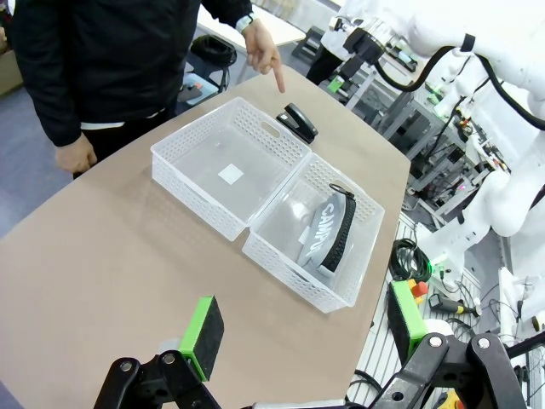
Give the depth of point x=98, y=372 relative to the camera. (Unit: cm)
About 32.4 centimetres.

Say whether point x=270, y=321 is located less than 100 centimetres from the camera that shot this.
Yes.

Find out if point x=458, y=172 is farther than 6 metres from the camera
No.

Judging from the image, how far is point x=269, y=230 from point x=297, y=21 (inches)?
About 140.5 inches.

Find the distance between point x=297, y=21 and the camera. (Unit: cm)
About 328.2 centimetres.

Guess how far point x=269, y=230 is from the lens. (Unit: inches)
About 23.3 inches.

